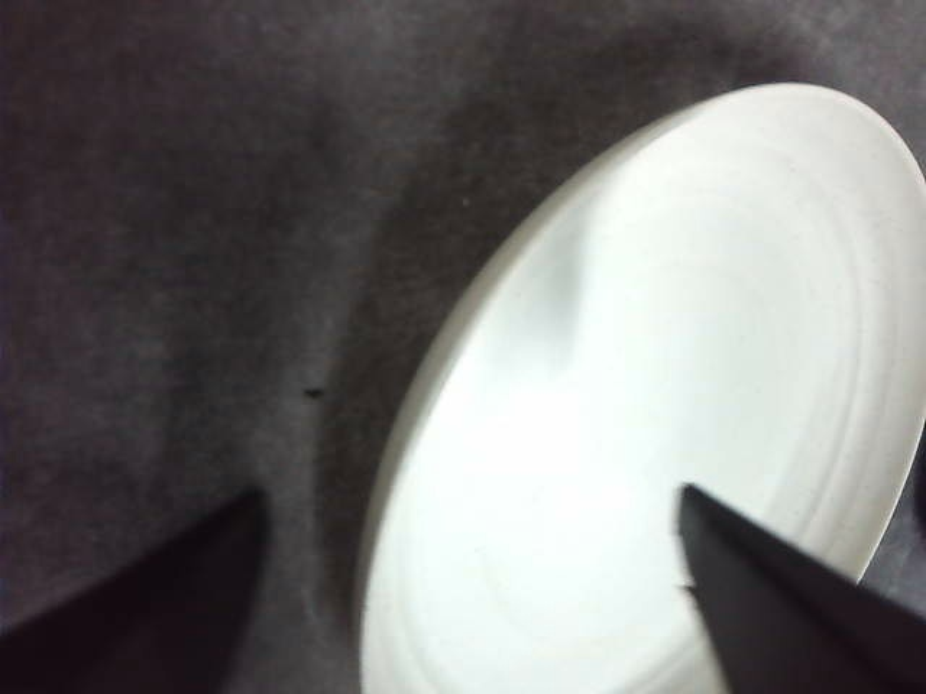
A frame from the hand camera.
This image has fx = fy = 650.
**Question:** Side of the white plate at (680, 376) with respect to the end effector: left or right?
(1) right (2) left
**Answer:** 1

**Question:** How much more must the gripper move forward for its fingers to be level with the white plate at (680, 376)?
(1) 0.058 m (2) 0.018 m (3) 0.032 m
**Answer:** 1

